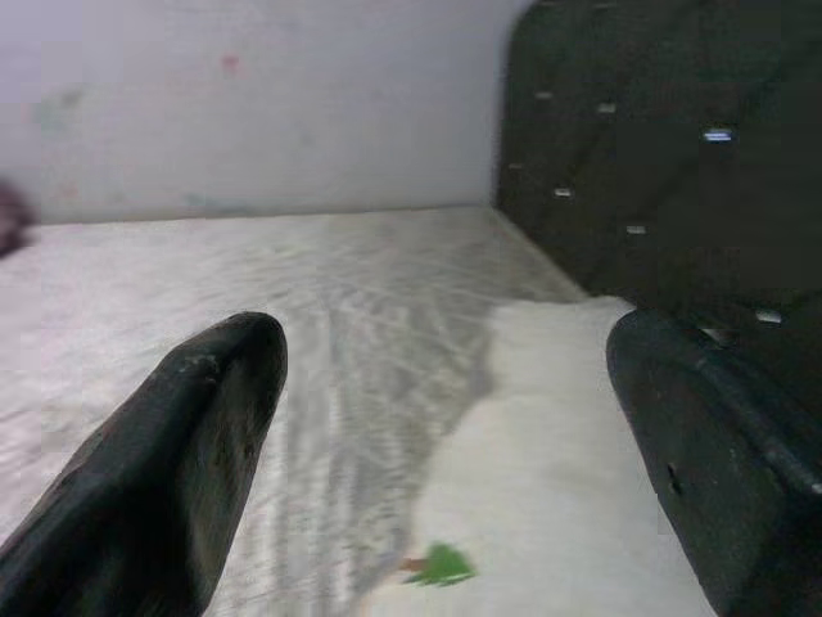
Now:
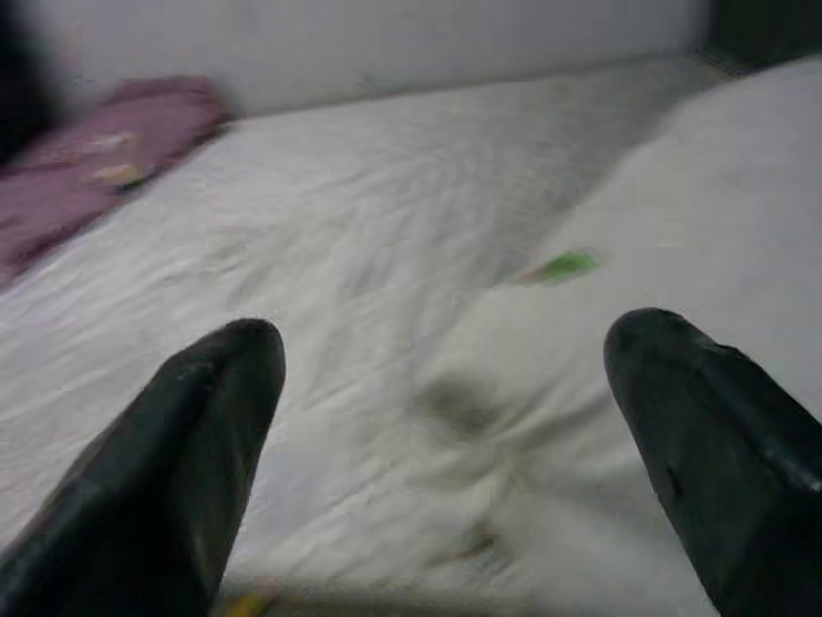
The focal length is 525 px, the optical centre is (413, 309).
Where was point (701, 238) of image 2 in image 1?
[551, 553]
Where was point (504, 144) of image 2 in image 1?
[344, 303]
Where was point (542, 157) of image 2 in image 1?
[381, 323]
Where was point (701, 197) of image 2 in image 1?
[544, 498]
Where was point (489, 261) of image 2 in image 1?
[348, 462]
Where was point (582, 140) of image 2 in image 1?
[414, 305]
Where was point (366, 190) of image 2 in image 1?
hidden
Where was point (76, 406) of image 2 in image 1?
out of view
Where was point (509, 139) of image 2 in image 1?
[348, 296]
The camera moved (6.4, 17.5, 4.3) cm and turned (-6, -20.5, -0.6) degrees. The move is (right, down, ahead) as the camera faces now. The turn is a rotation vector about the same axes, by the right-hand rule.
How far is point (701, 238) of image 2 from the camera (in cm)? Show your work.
In image 1: (551, 553)
Lens distortion: small
With the camera's turn undone = (551, 553) rotated by (6, 20.5, 0.6) degrees = (768, 527)
Shift in y = 527 − 238 = 289 px
Pixels from centre = 527 − 309 = 218 px
Depth = (focal length × move down − pixels from centre × move ahead) ÷ shift = (525 × 17.5 − 218 × 4.3) ÷ 289 = (9187.5 − 937.4) ÷ 289 = 8250.1 ÷ 289 = 28.5 cm
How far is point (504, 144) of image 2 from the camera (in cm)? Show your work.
In image 1: (344, 303)
Lens distortion: small
With the camera's turn undone = (344, 303) rotated by (6, 20.5, 0.6) degrees = (535, 247)
Shift in y = 247 − 144 = 103 px
Pixels from centre = 247 − 309 = -62 px
Depth = (focal length × move down − pixels from centre × move ahead) ÷ shift = (525 × 17.5 − (-62) × 4.3) ÷ 103 = (9187.5 − (-266.6)) ÷ 103 = 9454.1 ÷ 103 = 91.8 cm
